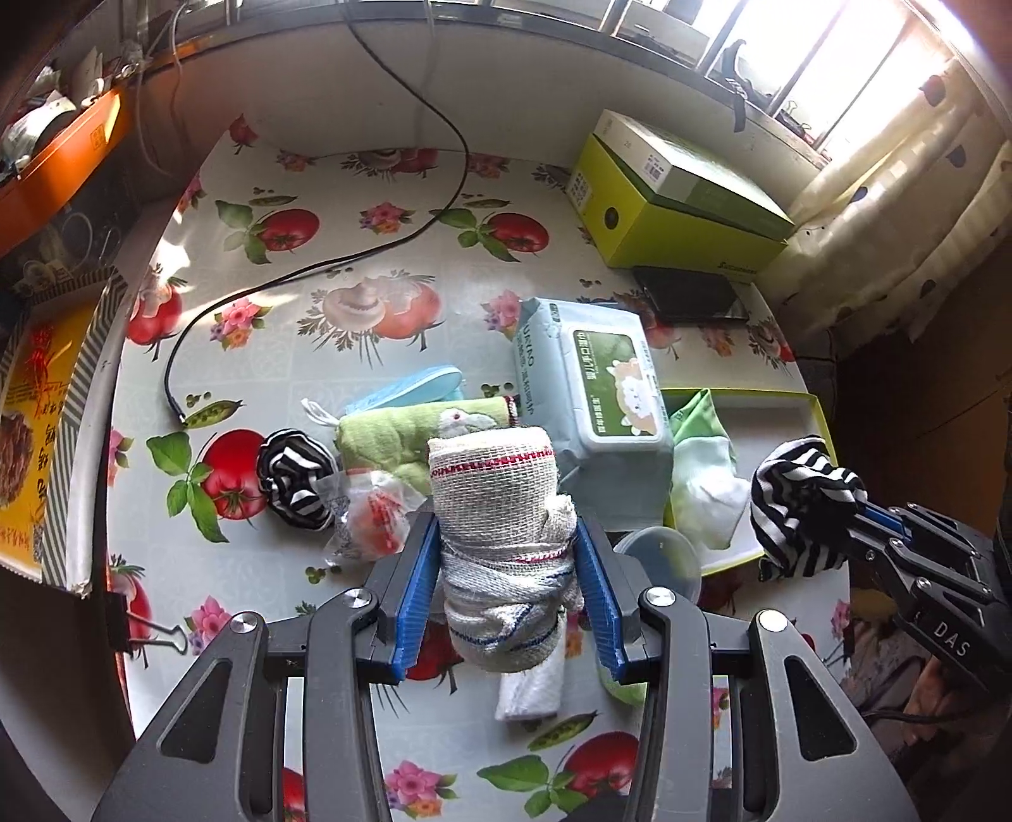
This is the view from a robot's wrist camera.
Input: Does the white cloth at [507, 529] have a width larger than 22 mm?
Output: yes
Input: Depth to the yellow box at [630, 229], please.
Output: About 34.4 cm.
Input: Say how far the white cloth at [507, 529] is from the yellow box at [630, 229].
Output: Around 35.3 cm, point to point.
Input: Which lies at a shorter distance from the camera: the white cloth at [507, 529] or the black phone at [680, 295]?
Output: The white cloth is the nearer one.
